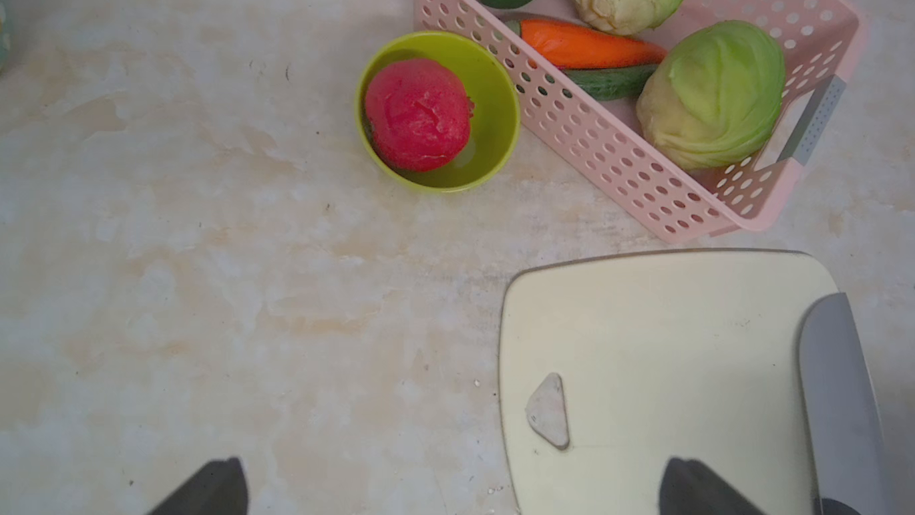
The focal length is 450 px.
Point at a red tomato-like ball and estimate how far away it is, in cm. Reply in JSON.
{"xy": [418, 104], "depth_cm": 27.6}
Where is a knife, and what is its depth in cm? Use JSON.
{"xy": [841, 407], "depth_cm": 33.4}
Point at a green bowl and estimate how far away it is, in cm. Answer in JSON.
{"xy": [493, 123], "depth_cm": 32.0}
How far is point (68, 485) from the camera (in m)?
0.260
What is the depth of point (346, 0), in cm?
36.6
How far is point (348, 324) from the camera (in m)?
0.303
